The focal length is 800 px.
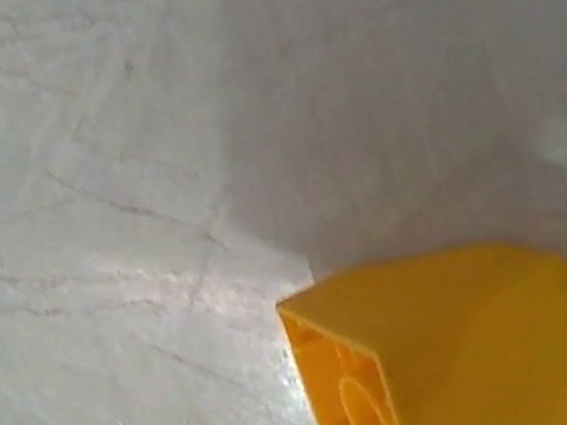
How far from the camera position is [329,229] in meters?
0.12

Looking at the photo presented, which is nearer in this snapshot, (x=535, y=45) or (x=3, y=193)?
(x=535, y=45)

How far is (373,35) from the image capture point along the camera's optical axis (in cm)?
11.1

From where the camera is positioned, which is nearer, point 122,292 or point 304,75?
point 304,75

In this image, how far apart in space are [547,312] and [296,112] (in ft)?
0.15

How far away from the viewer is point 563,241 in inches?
4.39

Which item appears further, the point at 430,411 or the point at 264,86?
the point at 264,86

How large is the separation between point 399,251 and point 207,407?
4.6 cm

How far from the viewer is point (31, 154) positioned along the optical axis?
0.438 ft

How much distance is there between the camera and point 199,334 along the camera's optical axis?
0.442ft

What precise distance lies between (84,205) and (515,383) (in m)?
0.07

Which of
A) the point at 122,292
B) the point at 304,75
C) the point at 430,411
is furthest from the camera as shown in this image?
the point at 122,292

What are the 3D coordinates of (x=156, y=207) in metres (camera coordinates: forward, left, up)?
(0.130, 0.020, 0.001)

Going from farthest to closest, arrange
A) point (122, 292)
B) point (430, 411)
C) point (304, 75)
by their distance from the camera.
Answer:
point (122, 292)
point (304, 75)
point (430, 411)

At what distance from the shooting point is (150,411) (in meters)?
0.14

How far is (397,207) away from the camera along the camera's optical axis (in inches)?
4.63

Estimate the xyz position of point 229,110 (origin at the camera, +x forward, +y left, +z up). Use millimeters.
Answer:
(121, 8, 15)

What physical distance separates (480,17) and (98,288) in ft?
0.25

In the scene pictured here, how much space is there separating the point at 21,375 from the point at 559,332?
3.85 inches

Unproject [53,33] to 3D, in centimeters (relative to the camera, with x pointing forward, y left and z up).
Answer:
(12.6, 3.5, 2.7)

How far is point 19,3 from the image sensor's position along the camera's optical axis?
0.13m

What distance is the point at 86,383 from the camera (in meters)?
0.14

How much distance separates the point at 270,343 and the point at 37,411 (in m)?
0.05
